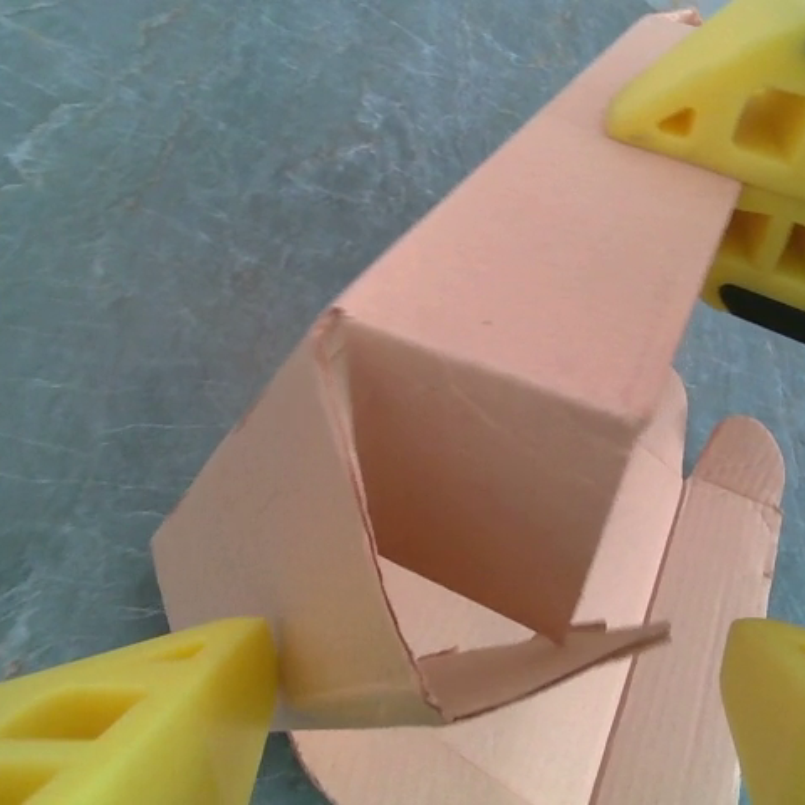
the depth at the paper box at (515, 336) (cm)? 7.6cm
In the end effector frame, what up/down move lines me up with the paper box at (515, 336) (cm)? up 4.6cm
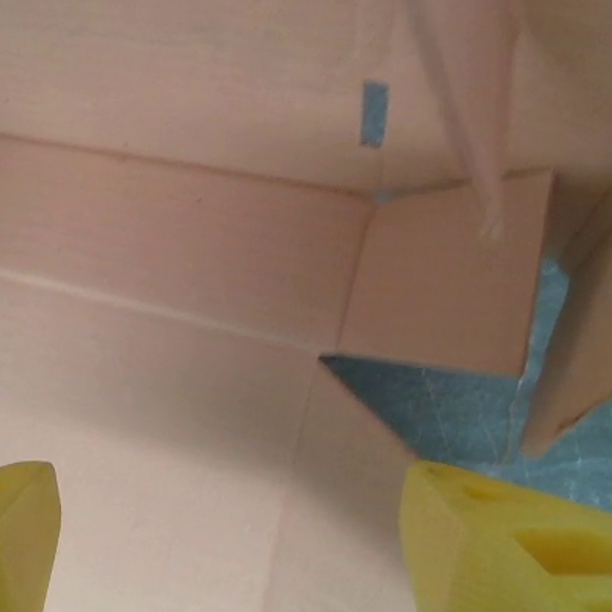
the depth at the paper box at (116, 225) (cm)? 15.6cm
In the end effector frame, what up/down move lines me up with the paper box at (116, 225) (cm)? up 1.4cm
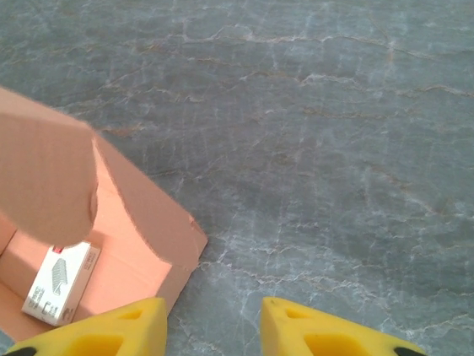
the depth at the matching ear at (32, 179) (cm)? 8.3cm
In the end effector frame, what up/down move lines me up with the matching ear at (32, 179) (cm)? up 3.8cm
